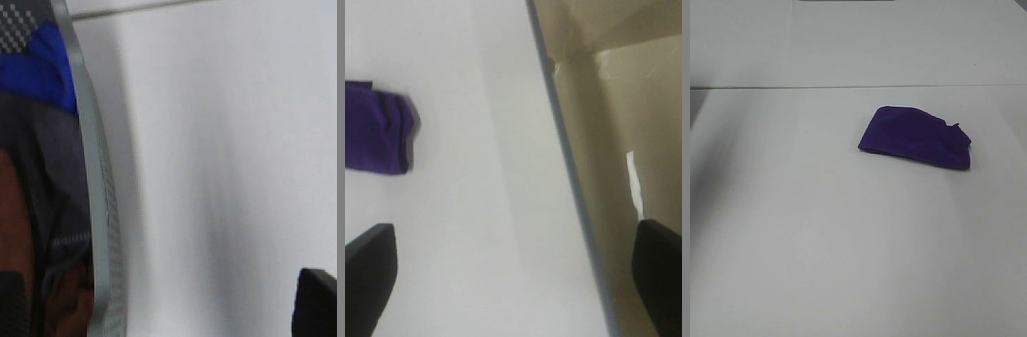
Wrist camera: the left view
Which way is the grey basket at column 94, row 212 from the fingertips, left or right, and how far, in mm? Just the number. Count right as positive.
-40
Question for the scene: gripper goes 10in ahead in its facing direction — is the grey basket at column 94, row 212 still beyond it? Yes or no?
no
